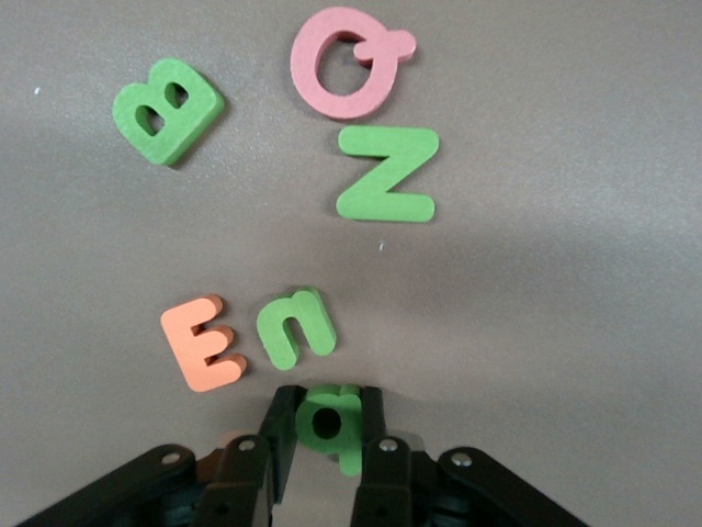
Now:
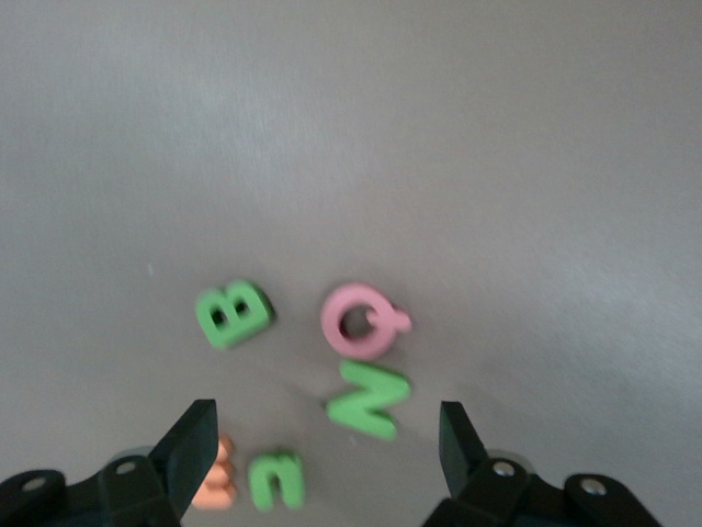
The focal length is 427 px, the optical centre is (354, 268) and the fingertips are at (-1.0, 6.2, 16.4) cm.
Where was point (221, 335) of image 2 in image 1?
[160, 144]
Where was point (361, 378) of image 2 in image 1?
[370, 145]
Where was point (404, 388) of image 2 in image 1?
[431, 138]
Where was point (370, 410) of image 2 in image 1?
[393, 187]
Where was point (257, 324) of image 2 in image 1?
[206, 113]
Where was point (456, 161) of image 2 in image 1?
out of view
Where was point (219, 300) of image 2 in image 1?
[146, 96]
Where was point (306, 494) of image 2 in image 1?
[337, 333]
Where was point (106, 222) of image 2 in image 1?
out of view
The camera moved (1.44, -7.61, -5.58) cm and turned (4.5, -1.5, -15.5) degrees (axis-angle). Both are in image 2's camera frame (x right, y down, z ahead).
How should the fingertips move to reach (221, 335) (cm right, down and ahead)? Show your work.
Same point in image 1: (160, 144)
Lens distortion: small
Corrected for the turn = (160, 144) rotated by (-4.5, 1.5, 15.5) degrees = (212, 136)
Parallax in y = 136 - 335 = -199 px
Pixels from centre = 136 - 268 = -132 px
Depth = (focal length * move down - pixels from centre * move ahead) / parallax = (427 * (-7.61) - (-132) * (-5.58)) / (-199) = (-3249.47 - 736.56) / (-199) = -3986.03 / (-199) = 20.0 cm
Right of the camera = (x - centre x) * depth / focal length = (221 - 354) * 20.0 / 427 = -6.2 cm
Down from the camera = (y - centre y) * depth / focal length = (335 - 268) * 20.0 / 427 = 3.1 cm
Offset = (right, down, depth) - fingertips = (-6.2, 3.1, 20.0) - (-1.0, 6.2, 16.4) = (-5.2, -3.1, 3.6) cm
Between the fingers? no
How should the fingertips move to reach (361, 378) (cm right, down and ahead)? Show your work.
Same point in image 1: (370, 145)
Lens distortion: small
Corrected for the turn = (370, 145) rotated by (-4.5, 1.5, 15.5) degrees = (408, 190)
Parallax in y = 190 - 378 = -188 px
Pixels from centre = 190 - 268 = -78 px
Depth = (focal length * move down - pixels from centre * move ahead) / parallax = (427 * (-7.61) - (-78) * (-5.58)) / (-188) = (-3249.47 - 435.24) / (-188) = -3684.71 / (-188) = 19.6 cm
Right of the camera = (x - centre x) * depth / focal length = (361 - 354) * 19.6 / 427 = 0.3 cm
Down from the camera = (y - centre y) * depth / focal length = (378 - 268) * 19.6 / 427 = 5.0 cm
Offset = (right, down, depth) - fingertips = (0.3, 5.0, 19.6) - (-1.0, 6.2, 16.4) = (1.3, -1.2, 3.2) cm
Between the fingers? no
